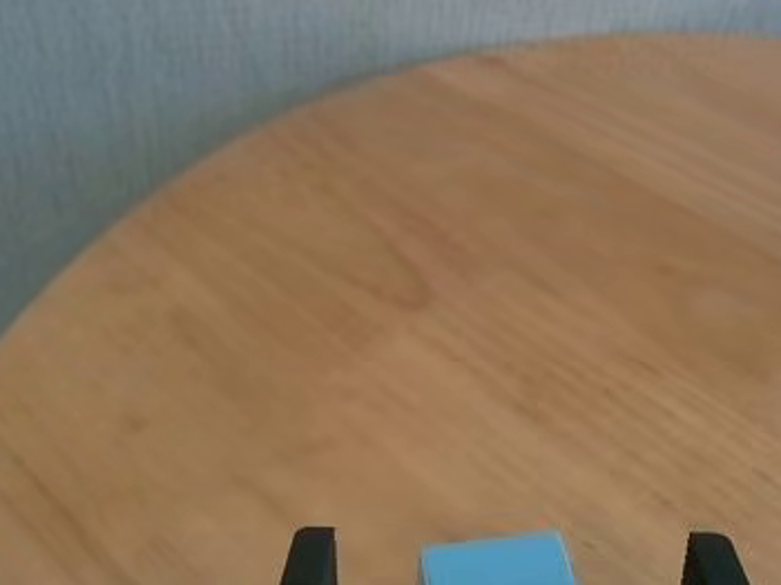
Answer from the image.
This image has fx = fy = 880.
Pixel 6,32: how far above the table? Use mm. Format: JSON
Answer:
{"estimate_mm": 24}
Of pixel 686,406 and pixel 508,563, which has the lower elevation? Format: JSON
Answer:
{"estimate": "pixel 686,406"}
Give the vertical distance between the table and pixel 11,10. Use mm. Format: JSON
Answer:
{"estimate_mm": 32}
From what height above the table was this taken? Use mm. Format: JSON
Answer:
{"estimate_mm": 189}
